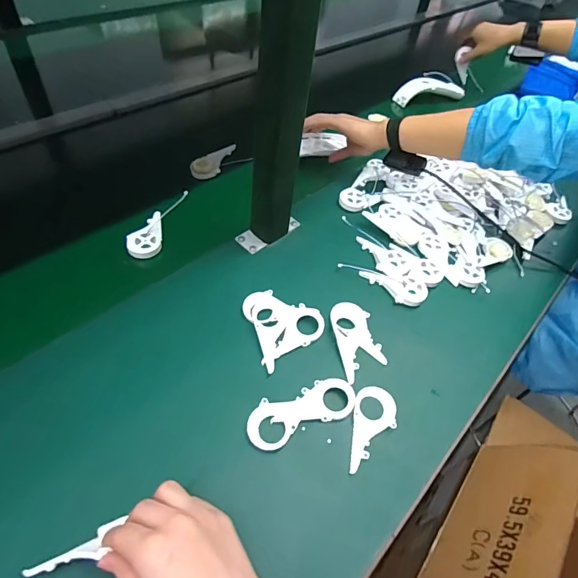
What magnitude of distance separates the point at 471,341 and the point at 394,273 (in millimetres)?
136

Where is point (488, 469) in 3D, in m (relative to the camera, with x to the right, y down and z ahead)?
(0.341, 0.307, 0.707)

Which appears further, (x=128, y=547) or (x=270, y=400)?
(x=270, y=400)

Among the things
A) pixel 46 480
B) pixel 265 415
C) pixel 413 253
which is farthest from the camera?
pixel 413 253

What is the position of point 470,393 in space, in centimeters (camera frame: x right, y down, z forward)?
(21.7, 12.4, 48.8)

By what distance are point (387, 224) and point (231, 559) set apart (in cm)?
49.4

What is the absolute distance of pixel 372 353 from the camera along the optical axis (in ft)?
1.665

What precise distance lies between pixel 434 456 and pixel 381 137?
482 mm

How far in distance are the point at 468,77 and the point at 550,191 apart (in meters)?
0.494

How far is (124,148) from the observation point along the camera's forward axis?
4.614ft

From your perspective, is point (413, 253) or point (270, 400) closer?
point (270, 400)

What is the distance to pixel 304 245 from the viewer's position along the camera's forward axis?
2.012 ft

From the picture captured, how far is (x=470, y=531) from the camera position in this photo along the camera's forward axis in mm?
629

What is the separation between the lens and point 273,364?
19.11 inches

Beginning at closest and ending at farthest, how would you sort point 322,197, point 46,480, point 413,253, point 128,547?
point 128,547, point 46,480, point 413,253, point 322,197

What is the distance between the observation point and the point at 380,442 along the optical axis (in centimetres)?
44.1

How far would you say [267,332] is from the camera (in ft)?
1.662

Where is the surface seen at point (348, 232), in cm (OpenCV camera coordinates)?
(9.4, -9.0, 63.7)

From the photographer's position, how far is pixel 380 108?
3.246ft

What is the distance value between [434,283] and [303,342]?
8.68 inches

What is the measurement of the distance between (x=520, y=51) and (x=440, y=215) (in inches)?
24.28

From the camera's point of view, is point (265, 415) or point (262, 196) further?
point (262, 196)

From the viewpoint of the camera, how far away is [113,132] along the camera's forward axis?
1.333m
